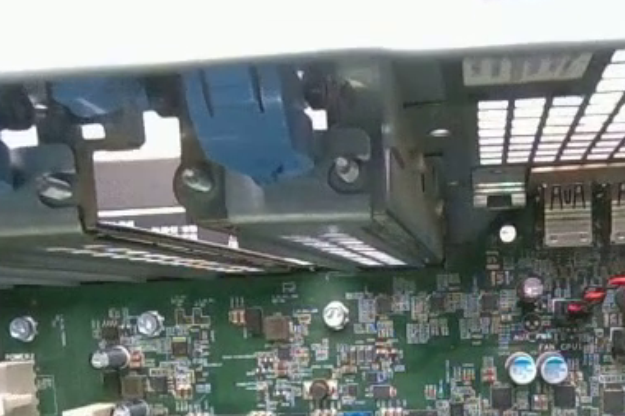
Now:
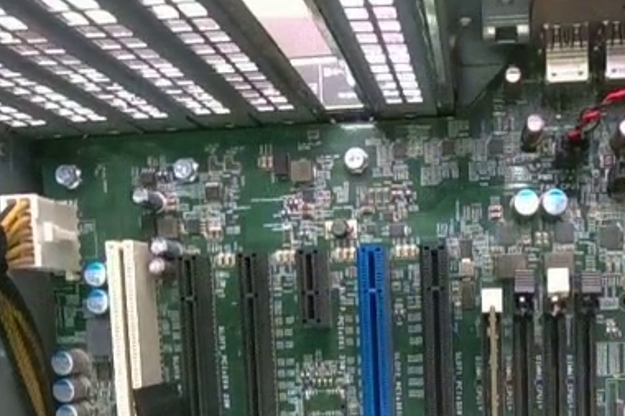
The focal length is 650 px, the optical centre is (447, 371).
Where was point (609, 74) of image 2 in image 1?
[615, 239]
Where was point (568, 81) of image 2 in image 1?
[569, 246]
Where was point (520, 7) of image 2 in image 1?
[514, 176]
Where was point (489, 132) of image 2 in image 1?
[481, 286]
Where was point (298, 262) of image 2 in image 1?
out of view
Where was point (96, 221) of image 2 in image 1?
[54, 377]
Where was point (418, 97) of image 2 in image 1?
[402, 263]
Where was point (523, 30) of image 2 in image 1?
[519, 198]
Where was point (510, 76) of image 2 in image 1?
[505, 236]
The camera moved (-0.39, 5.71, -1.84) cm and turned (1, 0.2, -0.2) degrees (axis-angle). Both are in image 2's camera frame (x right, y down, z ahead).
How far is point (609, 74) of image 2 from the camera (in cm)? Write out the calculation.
Match in image 1: (615, 239)
Lens distortion: small
With the camera's turn undone = (615, 239) rotated by (-1, -0.2, 0.2) degrees = (612, 251)
Parallax in y = 251 - 74 = 177 px
Pixels from centre = 251 - 371 = -120 px
Depth = (focal length × move down - pixels from centre × move ahead) / parallax = (650 × 5.71 - (-120) × (-1.84)) / 177 = (3711.5 - 220.8) / 177 = 3490.7 / 177 = 19.7 cm
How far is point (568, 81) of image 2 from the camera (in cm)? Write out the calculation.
Match in image 1: (569, 246)
Lens distortion: small
With the camera's turn undone = (569, 246) rotated by (-1, -0.2, 0.2) degrees = (567, 258)
Parallax in y = 258 - 81 = 177 px
Pixels from centre = 258 - 371 = -113 px
Depth = (focal length × move down - pixels from centre × move ahead) / parallax = (650 × 5.71 - (-113) × (-1.84)) / 177 = (3711.5 - 207.92) / 177 = 3503.58 / 177 = 19.8 cm
